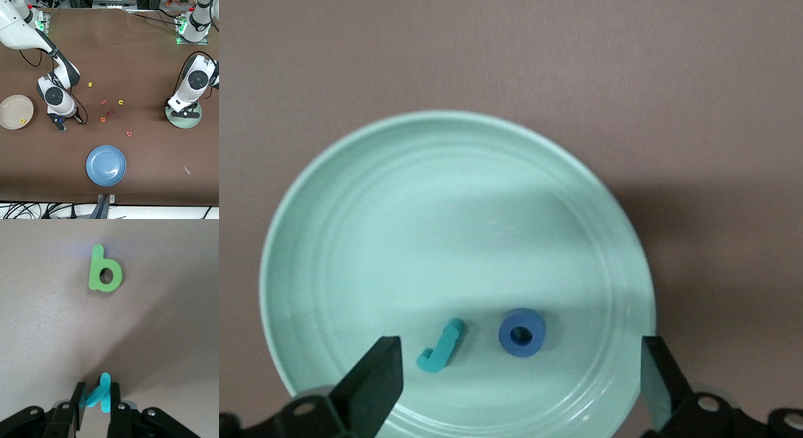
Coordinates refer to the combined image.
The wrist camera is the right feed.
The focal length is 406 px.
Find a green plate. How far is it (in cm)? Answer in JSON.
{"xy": [369, 198], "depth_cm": 21.0}
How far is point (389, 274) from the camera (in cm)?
21.8
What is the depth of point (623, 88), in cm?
19.8
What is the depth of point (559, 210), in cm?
20.0
